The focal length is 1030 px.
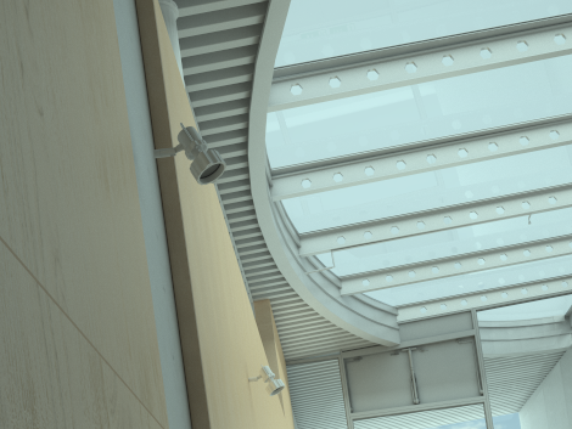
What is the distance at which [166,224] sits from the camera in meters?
4.31

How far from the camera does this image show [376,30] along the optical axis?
341 inches

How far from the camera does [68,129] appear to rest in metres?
2.36

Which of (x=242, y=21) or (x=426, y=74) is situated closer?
(x=242, y=21)

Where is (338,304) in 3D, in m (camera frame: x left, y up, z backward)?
(-0.65, -1.07, -13.52)

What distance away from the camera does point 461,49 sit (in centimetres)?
901

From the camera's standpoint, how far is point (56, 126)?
7.34 ft

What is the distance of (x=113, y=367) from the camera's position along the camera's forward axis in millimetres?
2303

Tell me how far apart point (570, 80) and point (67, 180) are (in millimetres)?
8331

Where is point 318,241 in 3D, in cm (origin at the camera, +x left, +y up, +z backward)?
(-35, -29, -1213)

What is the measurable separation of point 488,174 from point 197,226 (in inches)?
279

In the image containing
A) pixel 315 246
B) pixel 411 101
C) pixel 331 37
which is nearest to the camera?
pixel 331 37

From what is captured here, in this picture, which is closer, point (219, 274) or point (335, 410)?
point (219, 274)

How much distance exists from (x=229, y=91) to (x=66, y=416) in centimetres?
637

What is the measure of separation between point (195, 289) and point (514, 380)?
11.3 m

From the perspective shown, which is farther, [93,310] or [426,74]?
[426,74]

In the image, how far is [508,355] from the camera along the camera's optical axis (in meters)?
15.0

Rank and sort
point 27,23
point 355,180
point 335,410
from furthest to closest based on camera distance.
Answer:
1. point 335,410
2. point 355,180
3. point 27,23

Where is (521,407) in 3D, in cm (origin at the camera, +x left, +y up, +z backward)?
(-333, -257, -1467)

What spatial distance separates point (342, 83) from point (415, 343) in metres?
6.85

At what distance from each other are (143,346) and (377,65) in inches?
256

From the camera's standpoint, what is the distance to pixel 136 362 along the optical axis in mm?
2609

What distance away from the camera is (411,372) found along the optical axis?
1497 centimetres
